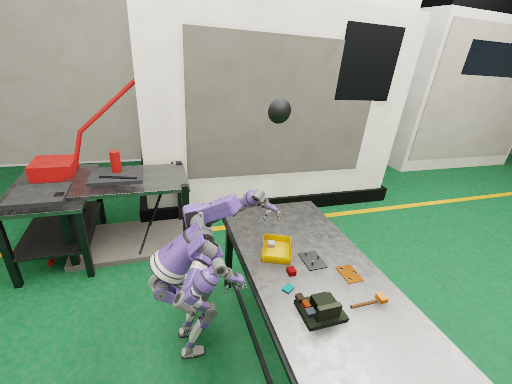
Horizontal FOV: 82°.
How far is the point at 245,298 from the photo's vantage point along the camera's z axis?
281.3 centimetres

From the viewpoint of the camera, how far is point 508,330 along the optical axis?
2.703m

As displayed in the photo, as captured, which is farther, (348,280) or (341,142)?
(341,142)

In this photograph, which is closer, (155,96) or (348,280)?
(348,280)

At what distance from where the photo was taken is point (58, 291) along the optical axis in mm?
2724

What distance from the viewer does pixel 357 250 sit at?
2205 mm

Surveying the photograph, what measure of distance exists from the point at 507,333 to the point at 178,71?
13.285ft

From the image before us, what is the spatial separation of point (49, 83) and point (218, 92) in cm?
333.1

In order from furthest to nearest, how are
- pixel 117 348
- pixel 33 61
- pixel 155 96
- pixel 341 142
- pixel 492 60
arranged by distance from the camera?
pixel 492 60 > pixel 33 61 > pixel 341 142 > pixel 155 96 > pixel 117 348

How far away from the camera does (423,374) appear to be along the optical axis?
1.377 metres

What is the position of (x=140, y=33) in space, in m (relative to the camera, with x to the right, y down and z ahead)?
(-1.128, -1.547, 2.880)

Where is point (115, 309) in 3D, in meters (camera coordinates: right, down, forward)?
(-1.235, 1.033, 2.592)

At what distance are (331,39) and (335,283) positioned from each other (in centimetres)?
289.5

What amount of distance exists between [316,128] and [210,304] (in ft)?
8.933

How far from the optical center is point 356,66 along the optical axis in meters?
3.732

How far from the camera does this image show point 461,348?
8.191 feet

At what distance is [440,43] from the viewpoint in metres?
5.145

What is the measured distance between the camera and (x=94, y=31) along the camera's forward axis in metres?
4.676

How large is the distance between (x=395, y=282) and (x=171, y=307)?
91.17 inches

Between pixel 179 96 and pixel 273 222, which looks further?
pixel 179 96

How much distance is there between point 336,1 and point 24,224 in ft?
14.857

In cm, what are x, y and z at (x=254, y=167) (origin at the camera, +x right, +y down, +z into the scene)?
(-2.0, -32.5, 391.7)

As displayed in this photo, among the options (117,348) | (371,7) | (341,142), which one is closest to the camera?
(117,348)
